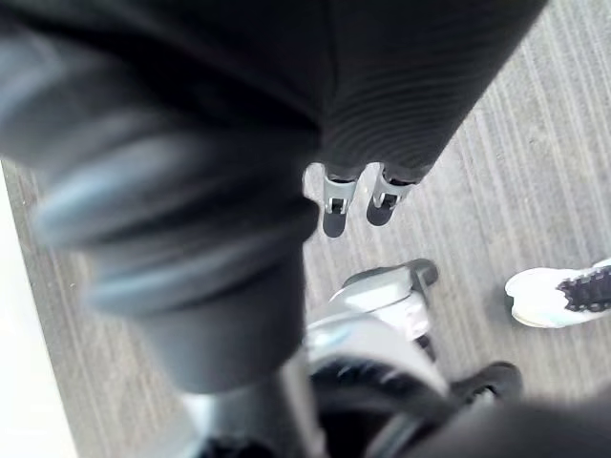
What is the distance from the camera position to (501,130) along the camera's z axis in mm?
426

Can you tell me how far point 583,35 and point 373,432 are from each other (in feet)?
1.934

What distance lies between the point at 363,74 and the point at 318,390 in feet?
0.367

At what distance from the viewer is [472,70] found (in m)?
0.062

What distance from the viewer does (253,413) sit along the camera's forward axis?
0.074 metres

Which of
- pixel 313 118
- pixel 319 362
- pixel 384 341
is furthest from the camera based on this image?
pixel 384 341

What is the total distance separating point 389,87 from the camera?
0.065m

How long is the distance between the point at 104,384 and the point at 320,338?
0.775m

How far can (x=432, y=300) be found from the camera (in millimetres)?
477

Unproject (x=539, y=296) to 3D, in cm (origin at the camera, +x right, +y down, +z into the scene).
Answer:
(34.1, 7.8, 40.6)

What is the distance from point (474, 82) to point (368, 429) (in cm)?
11.1

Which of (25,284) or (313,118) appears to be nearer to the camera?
(313,118)

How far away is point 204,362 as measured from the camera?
0.067 meters

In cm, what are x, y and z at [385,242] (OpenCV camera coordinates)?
(14.7, 0.4, 48.5)

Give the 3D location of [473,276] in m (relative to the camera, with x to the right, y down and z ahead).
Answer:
(0.278, 0.057, 0.458)

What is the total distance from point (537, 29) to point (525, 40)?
0.070 ft

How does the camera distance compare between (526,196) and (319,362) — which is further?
(526,196)

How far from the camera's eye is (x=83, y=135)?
1.90 inches

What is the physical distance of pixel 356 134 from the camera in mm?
85

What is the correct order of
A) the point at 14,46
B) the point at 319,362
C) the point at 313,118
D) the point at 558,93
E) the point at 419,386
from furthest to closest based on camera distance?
the point at 558,93 > the point at 319,362 > the point at 419,386 > the point at 313,118 > the point at 14,46

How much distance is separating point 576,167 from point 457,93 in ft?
1.644

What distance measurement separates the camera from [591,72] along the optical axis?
15.41 inches
